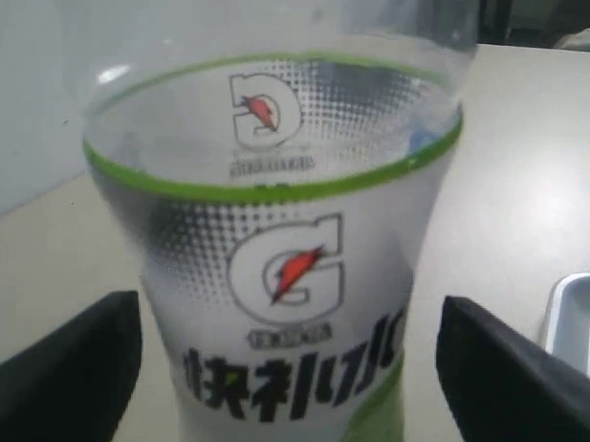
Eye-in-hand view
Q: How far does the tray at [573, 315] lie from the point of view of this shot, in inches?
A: Approx. 8.7 inches.
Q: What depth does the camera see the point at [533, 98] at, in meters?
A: Approx. 0.486 meters.
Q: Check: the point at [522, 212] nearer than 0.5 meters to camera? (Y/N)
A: Y.
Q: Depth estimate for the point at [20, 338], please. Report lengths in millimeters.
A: Approx. 222 millimeters.
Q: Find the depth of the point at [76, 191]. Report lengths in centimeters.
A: Approx. 33.8 centimeters.
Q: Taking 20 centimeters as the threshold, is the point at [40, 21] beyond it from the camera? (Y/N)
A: Y.
